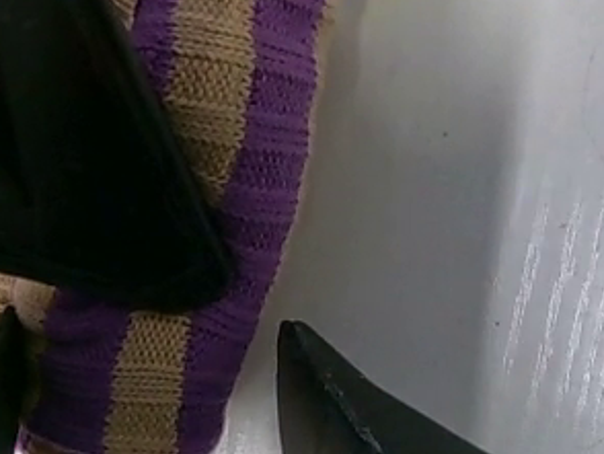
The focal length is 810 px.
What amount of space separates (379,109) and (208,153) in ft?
0.132

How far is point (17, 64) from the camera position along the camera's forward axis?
94 mm

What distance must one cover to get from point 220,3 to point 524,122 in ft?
0.185

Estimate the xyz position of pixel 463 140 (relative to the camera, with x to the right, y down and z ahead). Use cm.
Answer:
(2.7, -1.5, 14.3)

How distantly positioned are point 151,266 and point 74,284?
0.038 ft

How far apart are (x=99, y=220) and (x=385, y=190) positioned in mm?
57

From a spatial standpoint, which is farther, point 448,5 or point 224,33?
point 448,5

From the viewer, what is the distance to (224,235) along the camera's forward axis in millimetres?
123

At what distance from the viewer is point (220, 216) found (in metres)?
0.122

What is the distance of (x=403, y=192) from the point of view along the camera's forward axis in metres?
0.147

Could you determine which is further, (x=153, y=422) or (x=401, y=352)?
(x=401, y=352)

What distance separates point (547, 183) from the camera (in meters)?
0.141

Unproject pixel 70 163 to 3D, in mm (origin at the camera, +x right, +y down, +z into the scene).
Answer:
(-31, -9, 104)

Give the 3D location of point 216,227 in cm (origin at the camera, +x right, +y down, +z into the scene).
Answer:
(-1.3, 0.0, 12.1)

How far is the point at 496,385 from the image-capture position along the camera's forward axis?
5.81 inches

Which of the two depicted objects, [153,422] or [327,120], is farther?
[327,120]

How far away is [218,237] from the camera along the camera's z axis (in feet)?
0.398

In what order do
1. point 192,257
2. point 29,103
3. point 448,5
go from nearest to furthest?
point 29,103, point 192,257, point 448,5

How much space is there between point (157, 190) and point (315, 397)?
3.6 cm

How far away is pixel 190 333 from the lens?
0.408 feet

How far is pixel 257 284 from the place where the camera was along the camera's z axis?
12.9 cm

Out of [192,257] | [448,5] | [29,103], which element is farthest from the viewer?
[448,5]

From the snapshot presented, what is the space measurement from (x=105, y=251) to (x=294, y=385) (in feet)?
0.126
